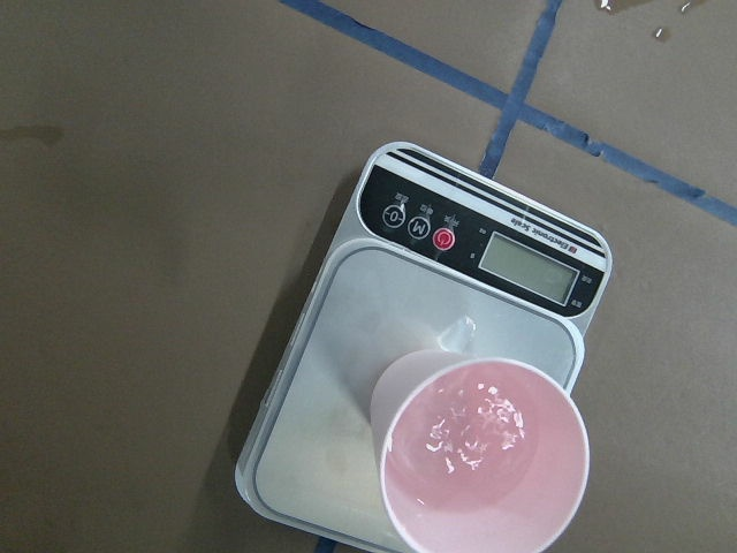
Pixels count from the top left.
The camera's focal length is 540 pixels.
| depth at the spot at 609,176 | 316 millimeters |
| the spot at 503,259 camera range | 289 millimeters |
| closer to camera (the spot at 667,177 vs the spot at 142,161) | The spot at 142,161 |
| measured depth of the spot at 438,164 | 283 millimeters |
